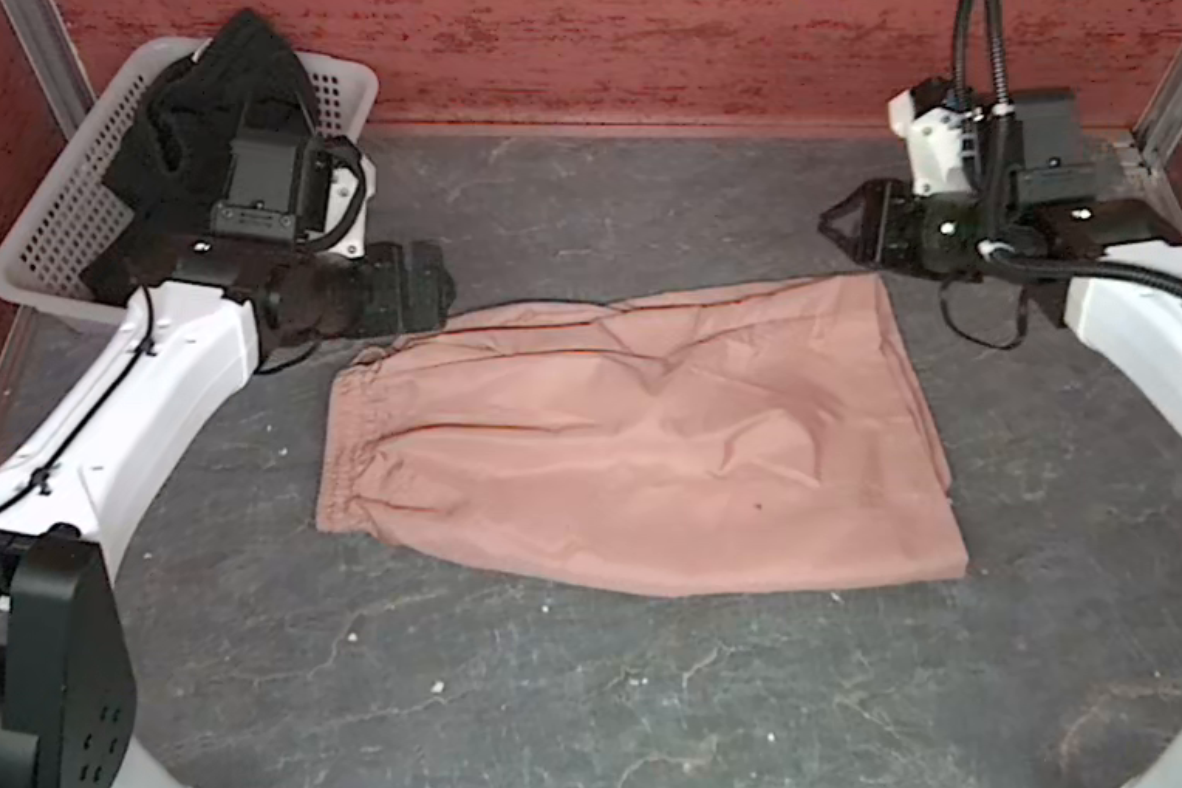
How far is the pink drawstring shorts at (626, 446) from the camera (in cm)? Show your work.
True span ≈ 52.4 cm
Edges: (322, 466), (929, 426)
Span in pixels = √((929 - 322)² + (466 - 426)²) = 608 px
Focal length ≈ 1120 px
Depth = focal length · true span / span in pixels = 1120 · 52.4 / 608 = 96.5 cm
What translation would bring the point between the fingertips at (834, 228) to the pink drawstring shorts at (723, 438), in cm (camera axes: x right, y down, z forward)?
-8.6, 17.7, 3.6
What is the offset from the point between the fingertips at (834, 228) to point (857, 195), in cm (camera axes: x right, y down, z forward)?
0.2, -2.4, -6.9
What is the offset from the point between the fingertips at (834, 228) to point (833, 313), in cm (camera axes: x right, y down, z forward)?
3.0, 7.8, 13.5
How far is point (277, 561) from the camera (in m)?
0.924
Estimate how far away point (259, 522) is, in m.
0.943
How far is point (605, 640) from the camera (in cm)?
88.3
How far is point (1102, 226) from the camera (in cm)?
65.2
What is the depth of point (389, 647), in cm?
88.1
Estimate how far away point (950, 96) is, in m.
0.819
